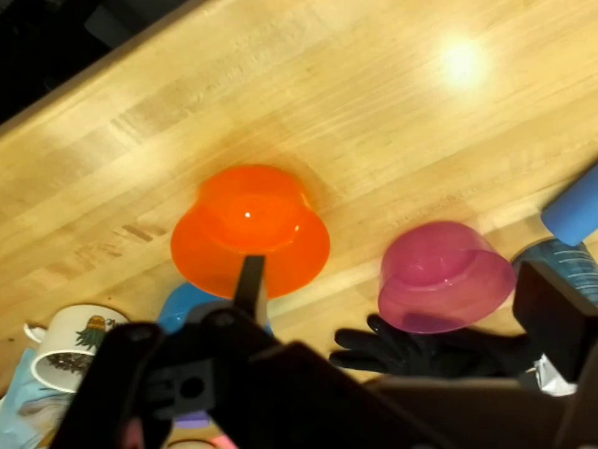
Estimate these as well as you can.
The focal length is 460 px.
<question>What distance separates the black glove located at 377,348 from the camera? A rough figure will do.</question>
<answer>20 inches.</answer>
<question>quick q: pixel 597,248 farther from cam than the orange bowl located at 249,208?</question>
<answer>Yes.</answer>
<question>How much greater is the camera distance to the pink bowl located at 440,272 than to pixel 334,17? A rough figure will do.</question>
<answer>7 inches.</answer>
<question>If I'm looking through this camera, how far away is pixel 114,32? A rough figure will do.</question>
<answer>48 inches.</answer>
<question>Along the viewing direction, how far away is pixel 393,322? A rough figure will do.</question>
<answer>17 inches.</answer>
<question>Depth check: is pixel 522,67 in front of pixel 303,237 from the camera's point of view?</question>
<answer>Yes.</answer>
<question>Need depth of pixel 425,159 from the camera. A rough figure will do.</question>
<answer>14 inches.</answer>
